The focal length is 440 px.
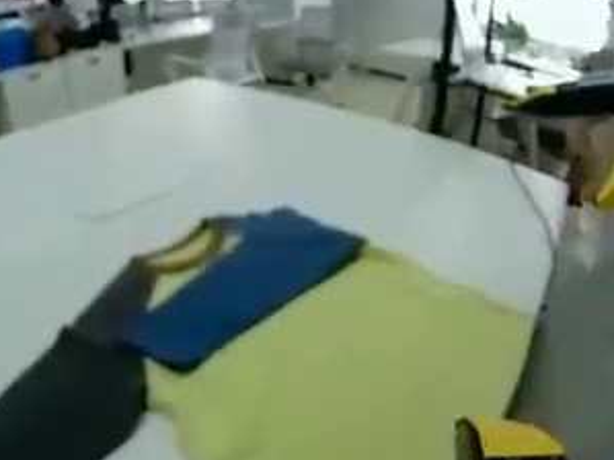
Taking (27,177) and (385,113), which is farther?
(385,113)

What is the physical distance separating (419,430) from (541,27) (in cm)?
422.8

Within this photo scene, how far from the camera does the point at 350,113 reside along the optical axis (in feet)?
3.608

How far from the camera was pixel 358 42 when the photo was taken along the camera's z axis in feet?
16.478

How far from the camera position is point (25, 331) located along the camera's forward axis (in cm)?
38.5

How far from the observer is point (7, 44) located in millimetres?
1859

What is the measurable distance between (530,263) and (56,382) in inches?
23.98

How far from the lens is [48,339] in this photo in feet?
1.253

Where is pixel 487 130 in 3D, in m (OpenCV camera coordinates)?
(1.113, -0.586, 2.431)

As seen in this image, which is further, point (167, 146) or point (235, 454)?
point (167, 146)

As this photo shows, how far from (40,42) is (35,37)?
0.141 feet

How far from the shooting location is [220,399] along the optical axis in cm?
35.2

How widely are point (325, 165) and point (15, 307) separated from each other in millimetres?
572

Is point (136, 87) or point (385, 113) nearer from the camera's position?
point (136, 87)

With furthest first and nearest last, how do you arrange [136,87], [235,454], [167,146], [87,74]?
[136,87], [87,74], [167,146], [235,454]

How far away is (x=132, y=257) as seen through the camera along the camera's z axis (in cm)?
51.4

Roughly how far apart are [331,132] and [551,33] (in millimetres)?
3680

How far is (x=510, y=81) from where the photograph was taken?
3.415ft

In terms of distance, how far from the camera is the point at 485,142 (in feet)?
8.013

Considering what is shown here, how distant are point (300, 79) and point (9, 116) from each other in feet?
9.443

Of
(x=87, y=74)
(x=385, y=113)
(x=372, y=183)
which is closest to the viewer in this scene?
(x=372, y=183)

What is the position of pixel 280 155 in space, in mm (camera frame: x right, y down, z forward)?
(-49, -144, 830)

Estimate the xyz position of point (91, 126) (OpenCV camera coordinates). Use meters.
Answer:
(-0.526, -0.266, 0.969)
